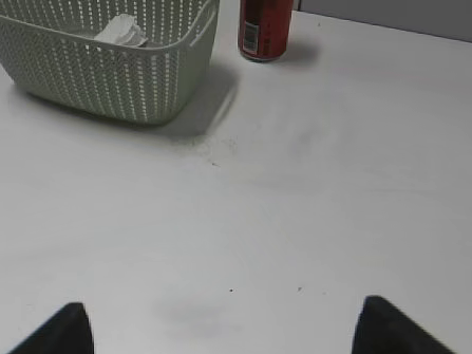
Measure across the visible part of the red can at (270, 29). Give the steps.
Physical size ≈ 5.2 cm
Edge pixels: (240, 27), (288, 31)
Size in pixels = √((288 - 240)² + (31 - 27)²) = 48 px
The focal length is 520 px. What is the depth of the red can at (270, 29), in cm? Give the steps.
Depth = focal length × physical size / size in pixels = 520 × 5.2 / 48 = 56.3 cm
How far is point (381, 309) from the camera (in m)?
0.11
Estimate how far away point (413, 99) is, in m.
0.54
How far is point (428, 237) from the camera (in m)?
0.42
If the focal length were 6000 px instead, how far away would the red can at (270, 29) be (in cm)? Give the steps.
Depth = focal length × physical size / size in pixels = 6000 × 5.2 / 48 = 650.0 cm
